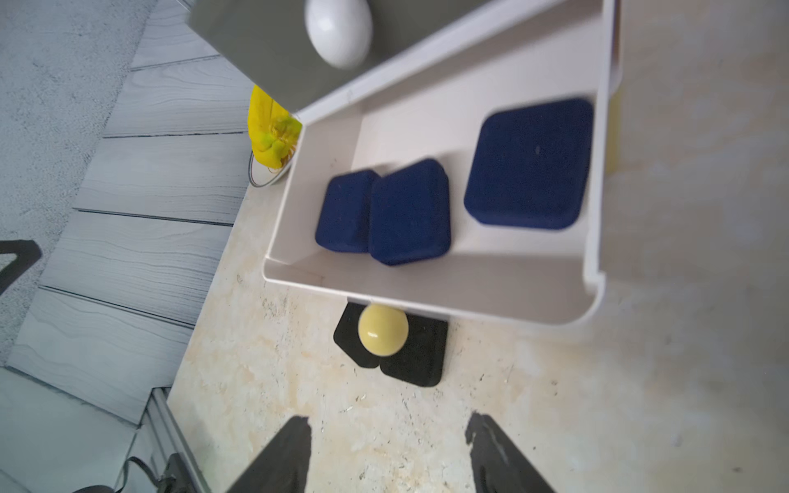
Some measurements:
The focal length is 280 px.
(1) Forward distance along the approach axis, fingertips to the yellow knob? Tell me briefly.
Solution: 2 inches forward.
